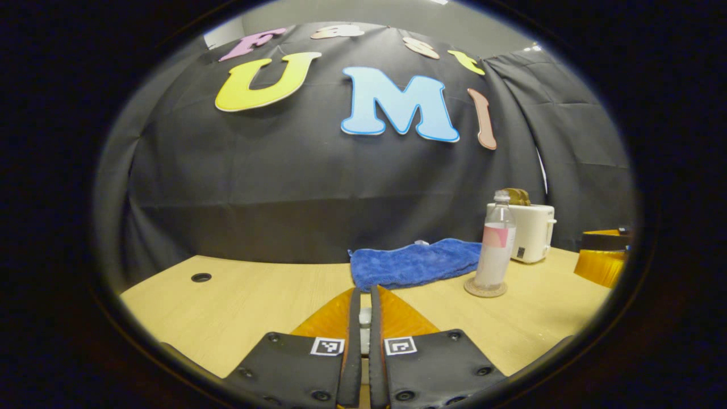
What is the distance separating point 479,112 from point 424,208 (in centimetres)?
54.0

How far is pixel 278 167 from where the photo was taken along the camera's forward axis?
0.419 m

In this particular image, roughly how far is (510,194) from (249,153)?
0.752 m

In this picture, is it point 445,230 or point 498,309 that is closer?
point 498,309

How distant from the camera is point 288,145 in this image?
0.421m

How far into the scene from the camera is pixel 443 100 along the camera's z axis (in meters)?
0.493

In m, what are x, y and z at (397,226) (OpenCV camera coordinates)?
(0.098, 0.060, 0.510)

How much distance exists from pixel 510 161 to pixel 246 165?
998mm

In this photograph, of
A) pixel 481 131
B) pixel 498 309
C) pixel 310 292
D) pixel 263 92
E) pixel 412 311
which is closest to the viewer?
pixel 412 311

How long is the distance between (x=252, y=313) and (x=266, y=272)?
7.53 inches

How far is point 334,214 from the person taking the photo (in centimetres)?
46.5

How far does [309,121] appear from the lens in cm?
42.8

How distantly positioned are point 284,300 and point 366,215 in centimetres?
31.4

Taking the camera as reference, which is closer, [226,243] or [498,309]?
[498,309]

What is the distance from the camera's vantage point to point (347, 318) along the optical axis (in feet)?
0.297

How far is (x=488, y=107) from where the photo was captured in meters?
0.549

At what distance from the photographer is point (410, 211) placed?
510mm

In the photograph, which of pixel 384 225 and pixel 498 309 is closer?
pixel 498 309

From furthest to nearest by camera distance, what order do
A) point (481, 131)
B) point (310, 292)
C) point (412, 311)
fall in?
point (481, 131), point (310, 292), point (412, 311)

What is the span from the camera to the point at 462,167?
0.533m

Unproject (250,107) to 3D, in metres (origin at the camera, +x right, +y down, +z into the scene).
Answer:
(-0.328, -0.331, 0.371)

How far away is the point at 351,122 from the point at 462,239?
1.844 feet

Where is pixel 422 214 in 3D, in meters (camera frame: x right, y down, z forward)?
(0.175, 0.021, 0.520)
